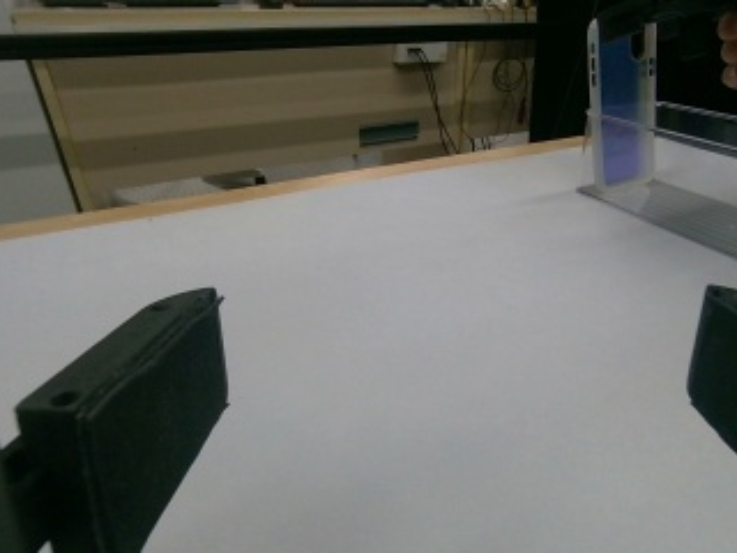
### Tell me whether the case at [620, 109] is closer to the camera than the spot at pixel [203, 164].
Yes

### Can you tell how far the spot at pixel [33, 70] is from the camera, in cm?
118.9cm

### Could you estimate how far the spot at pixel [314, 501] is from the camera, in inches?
7.2in

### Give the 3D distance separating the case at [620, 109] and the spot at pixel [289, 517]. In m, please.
0.428m

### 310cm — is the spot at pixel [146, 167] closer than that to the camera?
Yes

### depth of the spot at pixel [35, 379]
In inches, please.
9.8in

